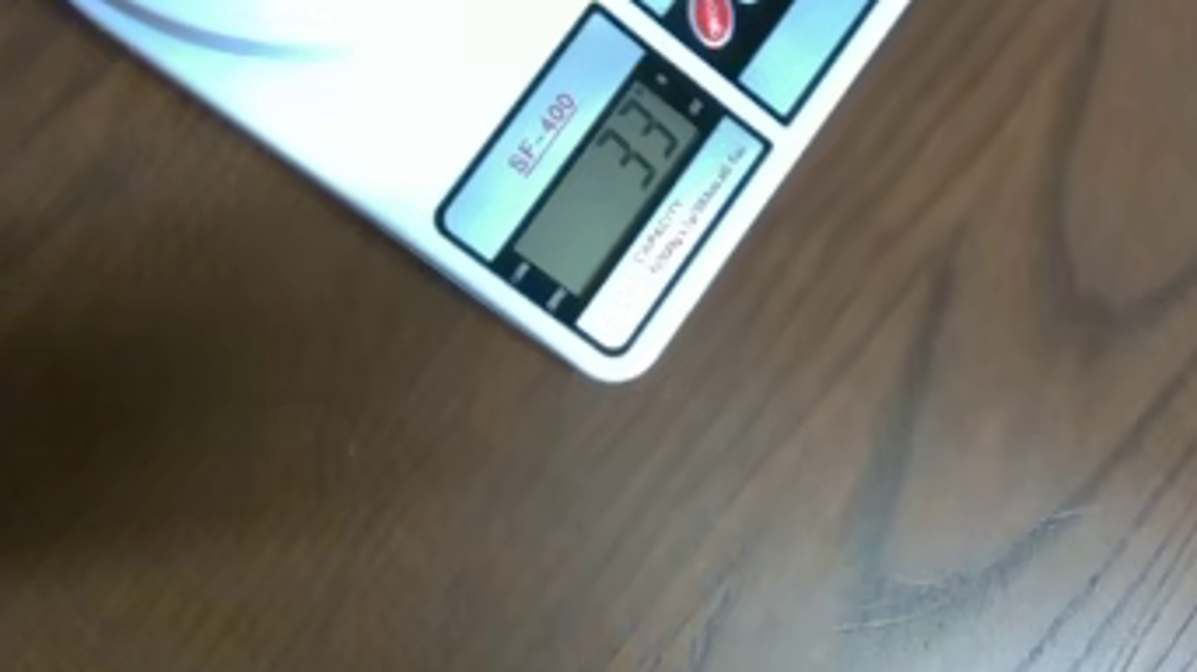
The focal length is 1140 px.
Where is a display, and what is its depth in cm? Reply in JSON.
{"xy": [645, 134], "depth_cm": 27.7}
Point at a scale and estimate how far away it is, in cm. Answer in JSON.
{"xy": [554, 78], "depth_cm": 27.1}
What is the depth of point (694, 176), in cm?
28.0
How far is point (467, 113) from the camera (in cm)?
26.7
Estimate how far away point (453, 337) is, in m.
0.287
